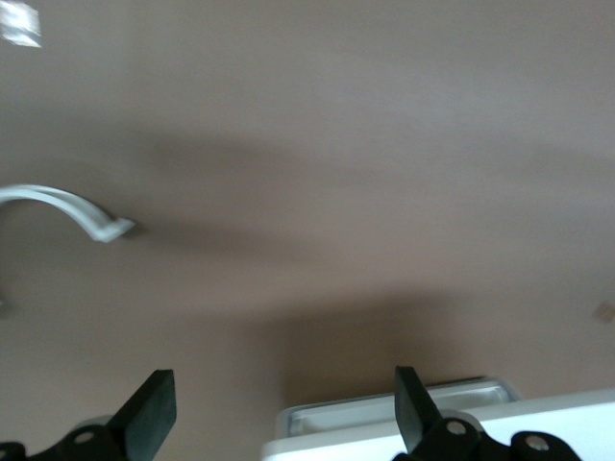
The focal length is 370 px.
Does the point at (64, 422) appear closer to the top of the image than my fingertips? No
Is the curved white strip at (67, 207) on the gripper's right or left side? left
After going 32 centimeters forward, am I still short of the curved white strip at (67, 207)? No
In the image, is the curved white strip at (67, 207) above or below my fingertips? Above
